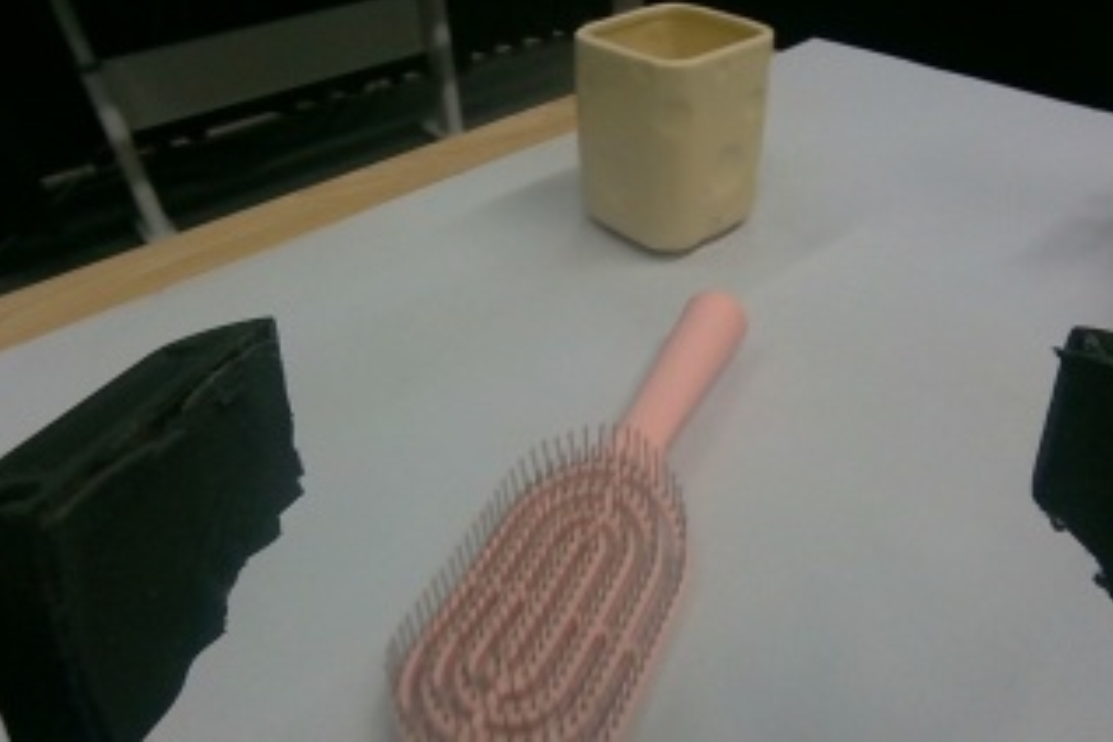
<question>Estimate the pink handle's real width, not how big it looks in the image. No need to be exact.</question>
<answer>Roughly 26 mm.</answer>
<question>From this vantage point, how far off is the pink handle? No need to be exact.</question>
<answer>Approximately 328 mm.</answer>
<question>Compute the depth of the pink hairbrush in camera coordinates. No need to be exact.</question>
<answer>Looks like 231 mm.</answer>
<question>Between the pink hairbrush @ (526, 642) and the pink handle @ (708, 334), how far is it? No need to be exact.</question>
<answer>I get 151 mm.</answer>
